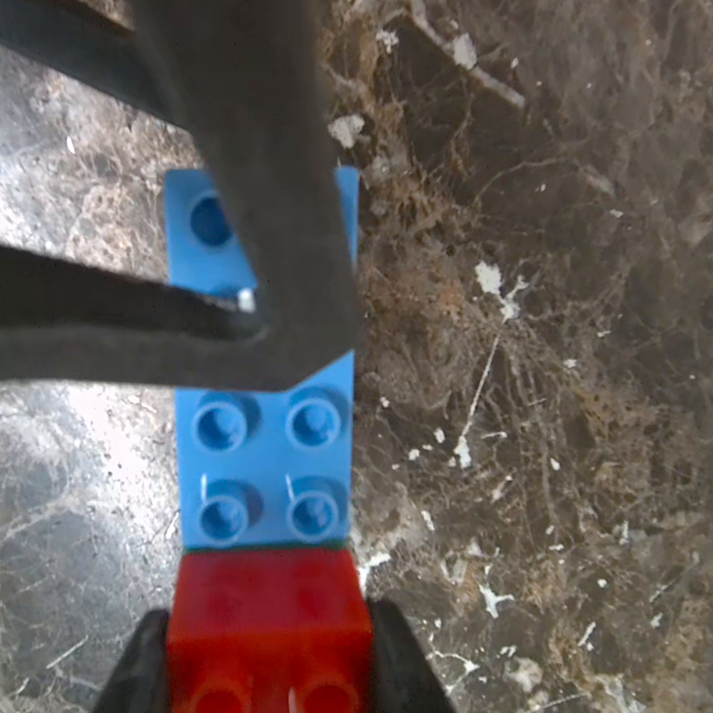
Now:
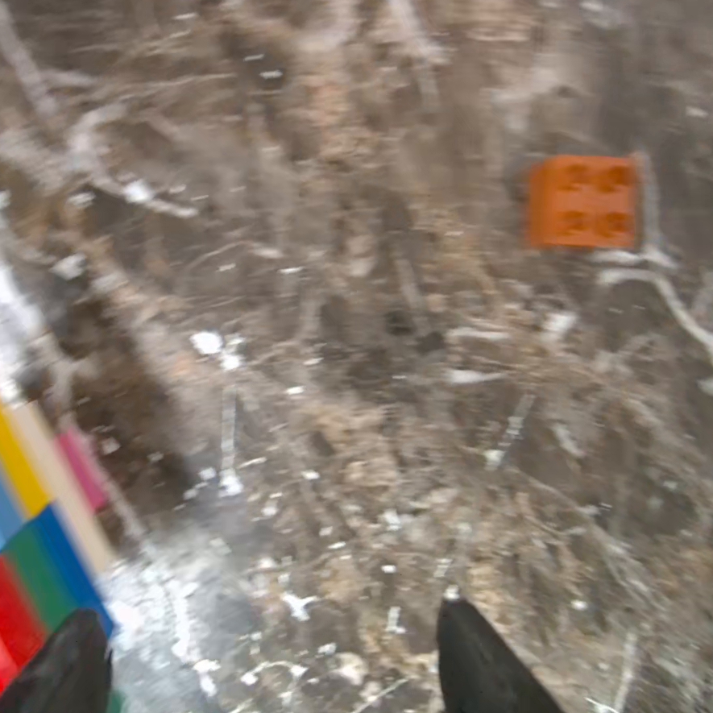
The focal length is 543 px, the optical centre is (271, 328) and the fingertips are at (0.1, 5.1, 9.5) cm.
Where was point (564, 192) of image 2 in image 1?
out of view
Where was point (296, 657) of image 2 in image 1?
[473, 652]
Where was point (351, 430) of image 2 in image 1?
[617, 425]
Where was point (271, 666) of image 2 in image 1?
[444, 657]
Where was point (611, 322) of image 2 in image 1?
out of view
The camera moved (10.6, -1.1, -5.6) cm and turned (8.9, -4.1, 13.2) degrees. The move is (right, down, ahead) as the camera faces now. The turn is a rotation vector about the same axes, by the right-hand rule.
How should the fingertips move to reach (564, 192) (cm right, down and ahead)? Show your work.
In image 1: out of view, so can't triangulate
Estimated depth: about 20.8 cm
Right of the camera: about 11.3 cm
Down from the camera: about -4.9 cm
Offset = (right, down, depth) - fingertips = (11.3, -4.9, 20.8) - (0.1, 5.1, 9.5) = (11.2, -10.0, 11.3) cm
Between the fingers? no
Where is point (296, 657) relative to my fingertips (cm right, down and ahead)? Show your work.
In image 1: (473, 652)
Lens distortion: small
Without the rotation = (473, 652) rotated by (-8.9, 4.1, -13.2) degrees = (634, 723)
Shift in x = 634 - 296 = 338 px
Pixels from centre = 634 - 271 = 363 px
Depth = (focal length * move right - pixels from centre * move ahead) / shift = (543 * 10.6 - 363 * (-5.6)) / 338 = (5755.8 - (-2032.8)) / 338 = 7788.6 / 338 = 23.0 cm
Right of the camera: about 1.1 cm
Down from the camera: about 13.0 cm
Offset = (right, down, depth) - fingertips = (1.1, 13.0, 23.0) - (0.1, 5.1, 9.5) = (1.0, 7.9, 13.5) cm
Between the fingers? no
